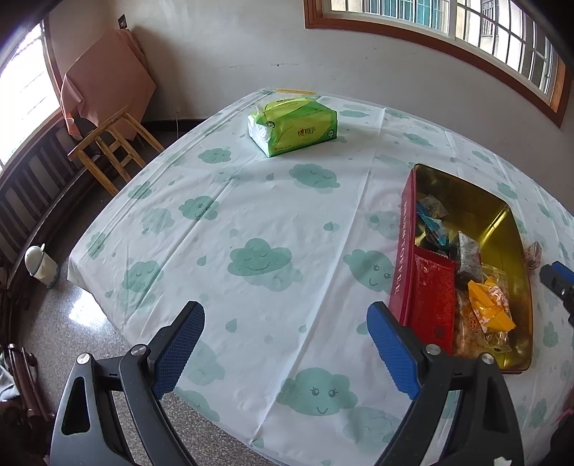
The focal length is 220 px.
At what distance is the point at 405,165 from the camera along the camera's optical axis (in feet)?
1.027

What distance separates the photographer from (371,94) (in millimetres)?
936

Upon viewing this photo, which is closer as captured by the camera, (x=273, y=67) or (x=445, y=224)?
(x=445, y=224)

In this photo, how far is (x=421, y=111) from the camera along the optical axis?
0.857 meters

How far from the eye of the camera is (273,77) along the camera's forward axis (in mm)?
1097

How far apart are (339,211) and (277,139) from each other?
0.153 metres

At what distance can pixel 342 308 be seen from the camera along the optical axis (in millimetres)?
197

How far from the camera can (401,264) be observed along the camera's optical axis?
0.635ft

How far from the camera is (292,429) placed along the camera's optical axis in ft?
0.451

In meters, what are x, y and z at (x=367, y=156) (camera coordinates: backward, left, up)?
(-0.328, -0.134, 0.144)

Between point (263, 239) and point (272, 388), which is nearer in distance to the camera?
point (272, 388)

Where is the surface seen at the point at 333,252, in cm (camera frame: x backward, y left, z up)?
(-23.2, -5.0, -1.0)

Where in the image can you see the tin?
[502, 214]

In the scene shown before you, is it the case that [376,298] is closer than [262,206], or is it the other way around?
[376,298]

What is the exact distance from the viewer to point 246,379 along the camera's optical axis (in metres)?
0.166

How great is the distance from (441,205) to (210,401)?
1.142 ft

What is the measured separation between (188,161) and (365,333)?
0.388 m

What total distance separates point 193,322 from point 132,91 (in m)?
2.204
